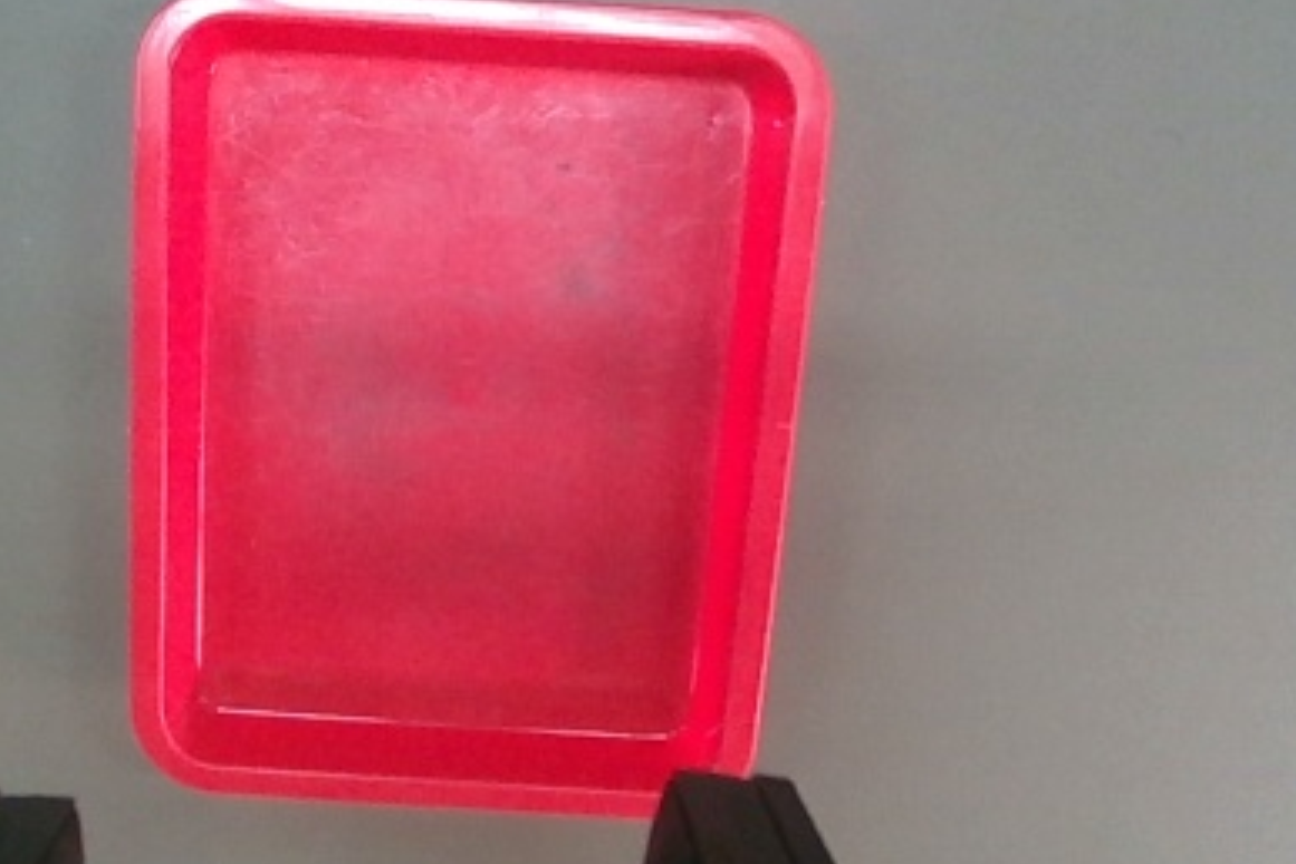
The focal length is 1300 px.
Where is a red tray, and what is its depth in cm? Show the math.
Pixel: (473, 256)
Opposite edges: (440, 801), (489, 2)
Apparent size = √((489 - 440)² + (801 - 2)²) = 801 px
Physical size ≈ 32.7 cm
Distance from the camera = focal length × physical size / apparent size = 1300 × 32.7 / 801 = 53.1 cm
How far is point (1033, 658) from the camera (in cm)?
56.5
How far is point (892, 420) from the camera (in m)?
0.544
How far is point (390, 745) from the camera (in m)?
0.564
